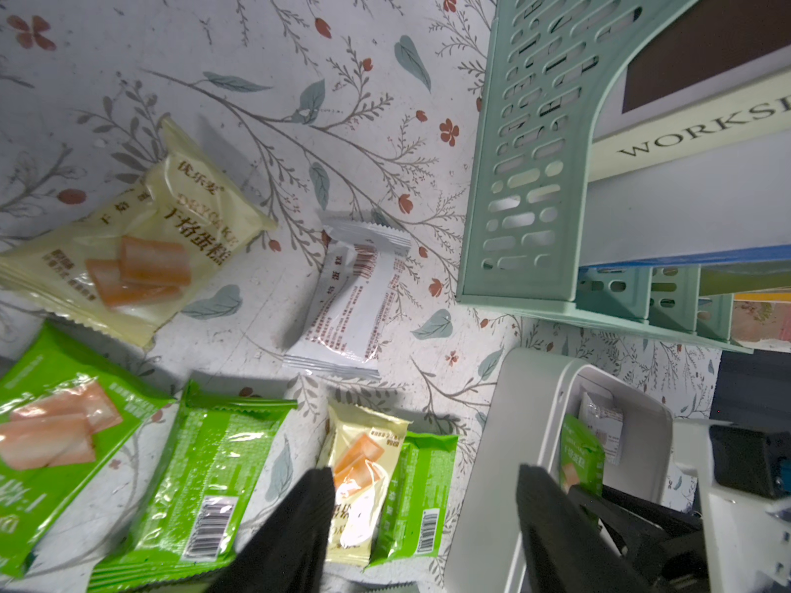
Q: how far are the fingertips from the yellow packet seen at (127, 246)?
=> Approximately 13.6 cm.
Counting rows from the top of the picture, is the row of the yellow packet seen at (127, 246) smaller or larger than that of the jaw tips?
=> Smaller.
